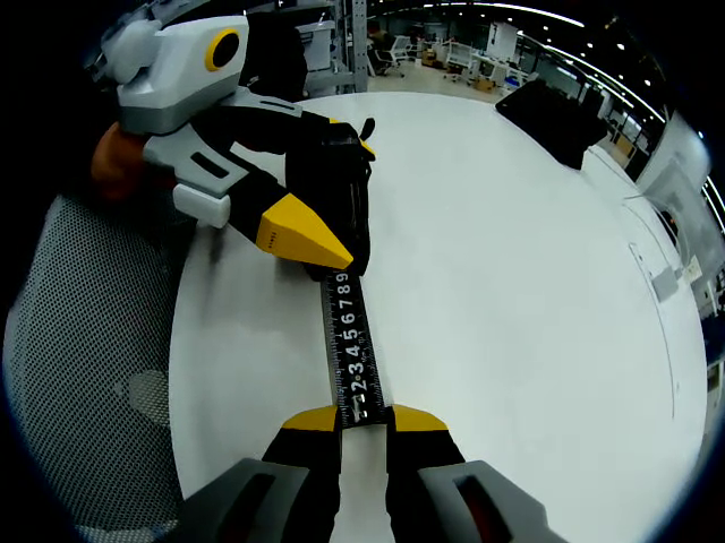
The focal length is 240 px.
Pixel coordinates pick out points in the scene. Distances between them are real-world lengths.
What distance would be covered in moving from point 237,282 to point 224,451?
12.3 cm

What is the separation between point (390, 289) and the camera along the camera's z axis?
0.524 ft

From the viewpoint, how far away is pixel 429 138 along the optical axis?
0.852ft

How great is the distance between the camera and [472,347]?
140 millimetres

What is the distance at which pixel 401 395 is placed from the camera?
0.128 meters

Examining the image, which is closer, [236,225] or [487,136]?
[236,225]

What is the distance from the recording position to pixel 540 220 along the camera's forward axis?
0.647ft

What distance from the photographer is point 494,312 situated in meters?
0.151

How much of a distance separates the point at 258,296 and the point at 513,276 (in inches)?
7.62

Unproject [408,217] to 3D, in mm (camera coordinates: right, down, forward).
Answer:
(36, -57, 190)

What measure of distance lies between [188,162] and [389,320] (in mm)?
152

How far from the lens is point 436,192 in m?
0.206

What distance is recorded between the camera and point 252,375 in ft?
0.433

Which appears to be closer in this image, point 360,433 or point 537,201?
point 360,433

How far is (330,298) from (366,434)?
0.082 meters

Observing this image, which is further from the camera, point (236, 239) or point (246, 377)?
point (236, 239)

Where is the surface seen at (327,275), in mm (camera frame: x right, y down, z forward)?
(-23, -7, 150)

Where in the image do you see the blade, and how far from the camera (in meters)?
(346, 341), 0.120 meters
